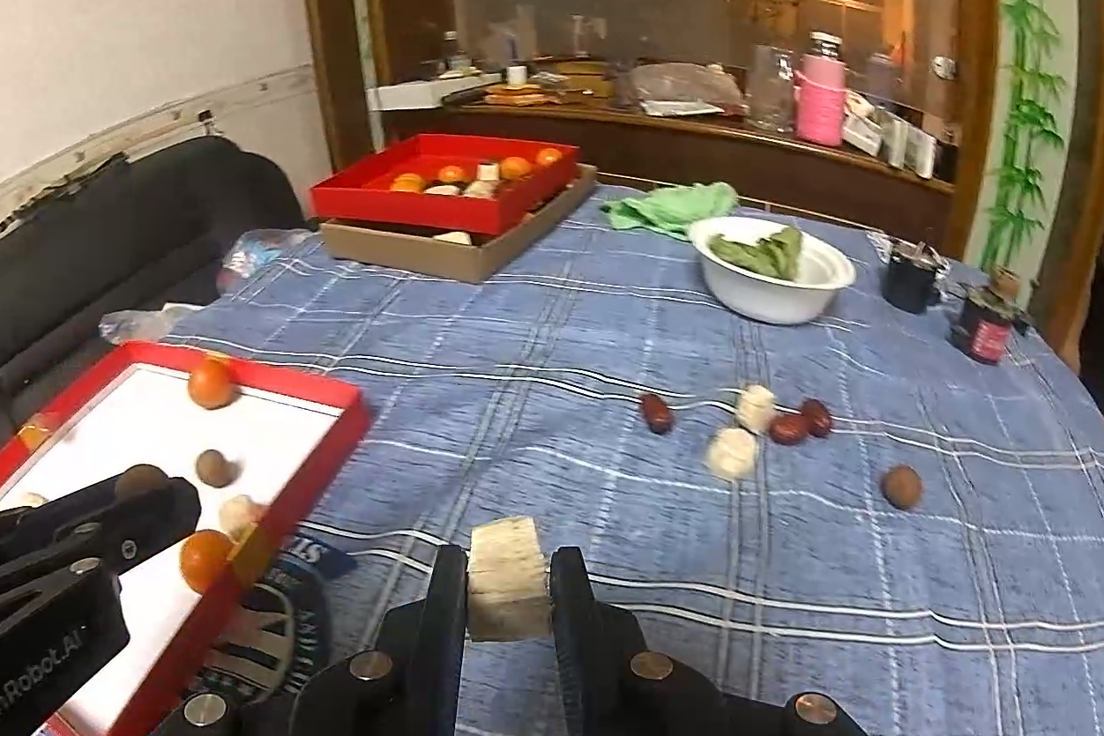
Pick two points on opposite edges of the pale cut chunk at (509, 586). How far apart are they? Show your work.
Actual size ≈ 2.8 cm
Endpoints: (509, 517), (509, 642)
Size in the image = 642 − 517 = 125 px
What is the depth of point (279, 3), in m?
1.167
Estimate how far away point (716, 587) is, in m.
0.235
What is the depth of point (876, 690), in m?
0.181
